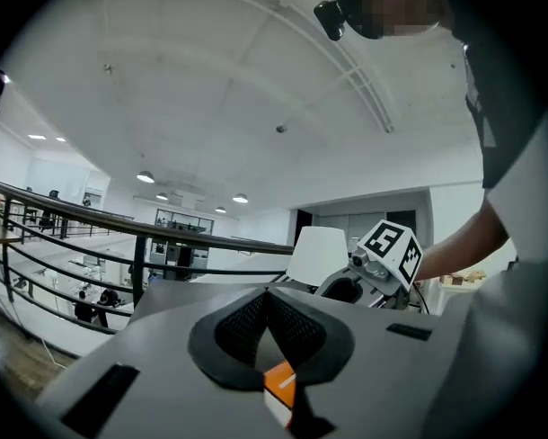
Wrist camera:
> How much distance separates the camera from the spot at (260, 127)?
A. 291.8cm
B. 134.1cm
A
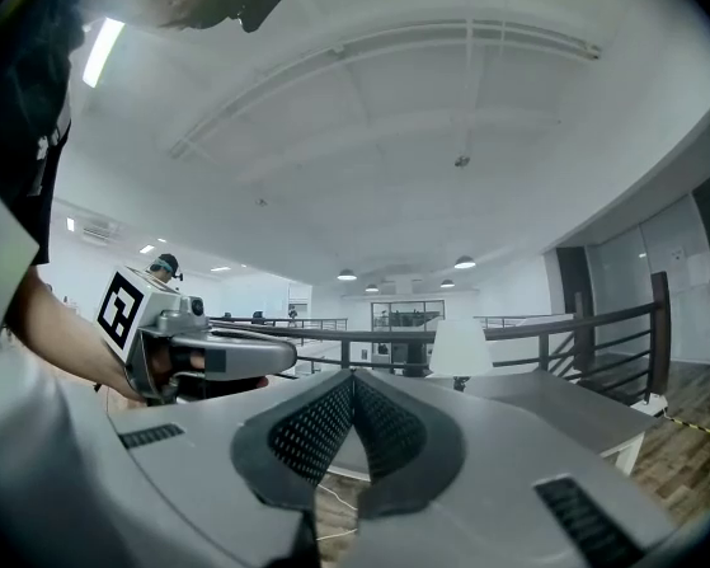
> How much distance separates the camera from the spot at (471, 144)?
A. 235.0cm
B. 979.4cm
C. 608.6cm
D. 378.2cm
A
